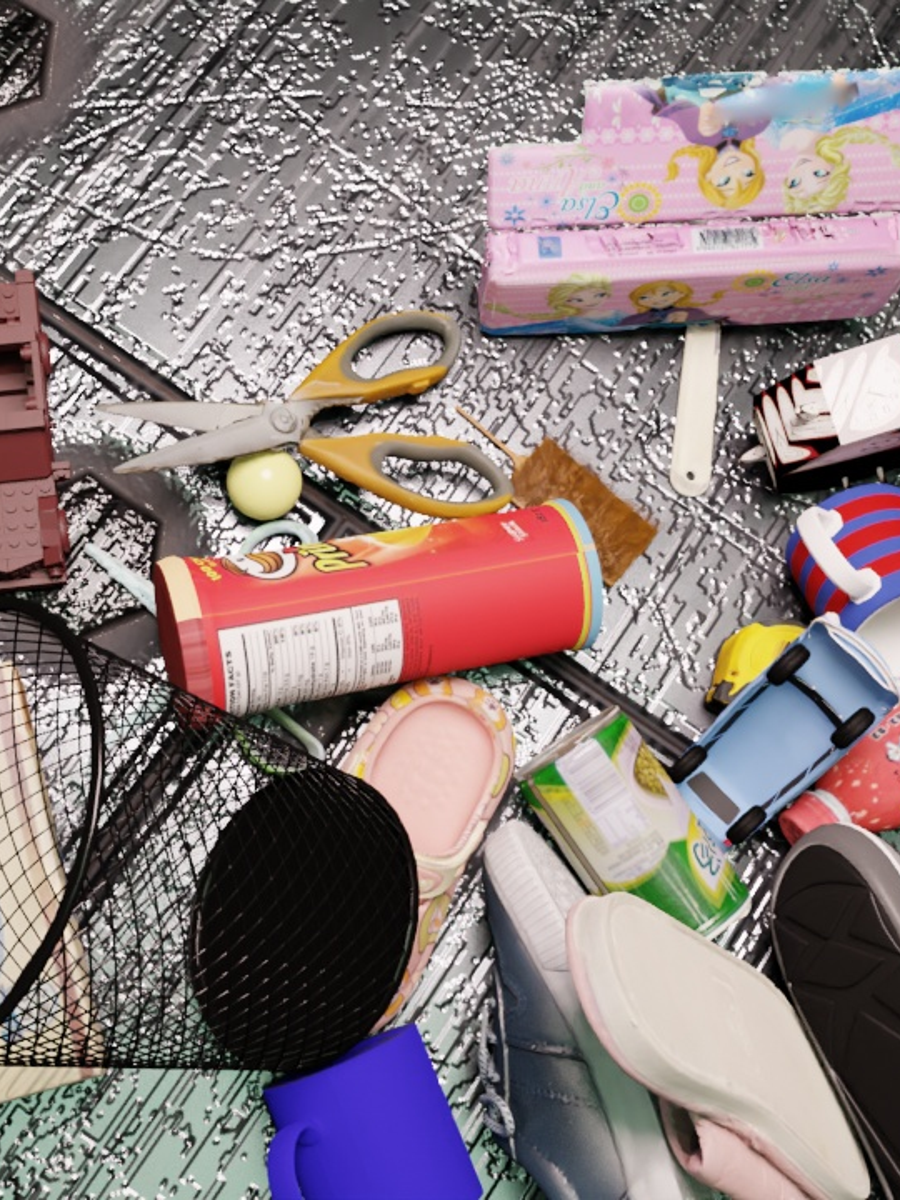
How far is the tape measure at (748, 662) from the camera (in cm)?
82.3
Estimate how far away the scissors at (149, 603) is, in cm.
80.8
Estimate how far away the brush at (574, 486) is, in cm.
84.5
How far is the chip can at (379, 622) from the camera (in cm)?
77.4
